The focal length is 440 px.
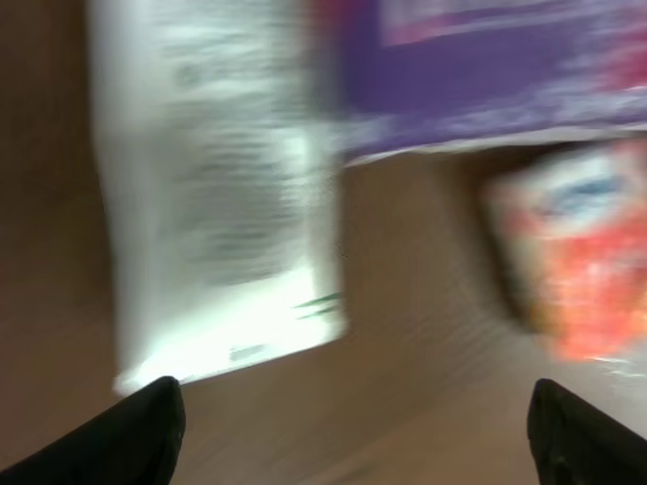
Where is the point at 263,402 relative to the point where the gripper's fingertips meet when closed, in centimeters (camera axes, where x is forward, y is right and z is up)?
(9.8, -3.2, -3.5)

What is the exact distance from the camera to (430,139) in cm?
12.6

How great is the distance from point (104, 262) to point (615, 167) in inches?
7.54

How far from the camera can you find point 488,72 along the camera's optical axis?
113 millimetres

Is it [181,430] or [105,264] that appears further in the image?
[105,264]

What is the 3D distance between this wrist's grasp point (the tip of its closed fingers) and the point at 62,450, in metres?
0.053

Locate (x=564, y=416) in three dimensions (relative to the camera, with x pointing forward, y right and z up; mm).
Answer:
(75, 43, -31)

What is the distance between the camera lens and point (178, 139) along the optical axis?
0.138m

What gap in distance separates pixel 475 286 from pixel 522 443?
83 mm

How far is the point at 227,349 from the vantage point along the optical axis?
15.6 centimetres

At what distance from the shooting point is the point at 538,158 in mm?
169

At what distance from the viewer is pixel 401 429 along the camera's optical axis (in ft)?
0.643

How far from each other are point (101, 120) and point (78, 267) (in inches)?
2.31

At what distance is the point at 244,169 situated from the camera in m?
0.142

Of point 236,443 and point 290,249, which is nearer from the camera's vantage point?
point 290,249

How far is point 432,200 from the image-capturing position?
0.172 meters

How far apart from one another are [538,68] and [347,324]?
0.388ft

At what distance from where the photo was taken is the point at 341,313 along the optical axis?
7.22 inches

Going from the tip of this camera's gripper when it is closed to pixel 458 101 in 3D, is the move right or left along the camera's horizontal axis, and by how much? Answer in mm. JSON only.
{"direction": "right", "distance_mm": 31}

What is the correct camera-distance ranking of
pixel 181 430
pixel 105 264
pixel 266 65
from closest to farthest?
pixel 181 430 < pixel 266 65 < pixel 105 264

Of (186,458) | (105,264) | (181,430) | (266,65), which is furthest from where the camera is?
(186,458)

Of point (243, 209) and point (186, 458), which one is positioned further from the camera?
point (186, 458)

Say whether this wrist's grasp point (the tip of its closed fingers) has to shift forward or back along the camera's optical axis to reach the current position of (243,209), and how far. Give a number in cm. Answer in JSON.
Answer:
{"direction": "forward", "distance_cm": 5.0}

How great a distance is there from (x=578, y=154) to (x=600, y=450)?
0.347ft

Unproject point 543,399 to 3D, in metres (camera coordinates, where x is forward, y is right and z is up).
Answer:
(0.084, 0.044, -0.031)

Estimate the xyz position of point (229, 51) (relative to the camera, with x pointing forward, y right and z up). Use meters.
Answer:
(0.133, -0.028, 0.058)

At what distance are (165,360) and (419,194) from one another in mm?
112
